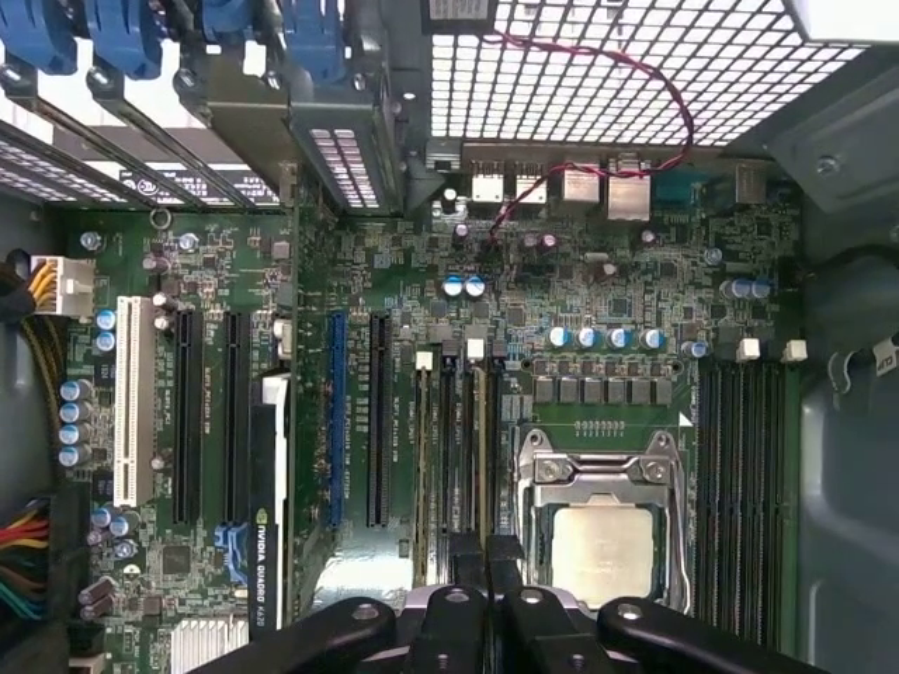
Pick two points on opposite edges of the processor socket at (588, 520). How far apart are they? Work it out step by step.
Physical span ≈ 7.2 cm
Opposite edges: (519, 520), (684, 520)
Span in pixels = 684 − 519 = 165 px
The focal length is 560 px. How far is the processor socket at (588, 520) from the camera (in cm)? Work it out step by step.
Depth = focal length × physical span / span in pixels = 560 × 7.2 / 165 = 24.4 cm
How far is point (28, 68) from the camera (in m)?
0.129
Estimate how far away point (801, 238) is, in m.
0.247
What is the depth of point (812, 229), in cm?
24.0
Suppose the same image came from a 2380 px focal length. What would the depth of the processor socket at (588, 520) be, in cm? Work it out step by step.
Depth = focal length × physical span / span in pixels = 2380 × 7.2 / 165 = 103.9 cm
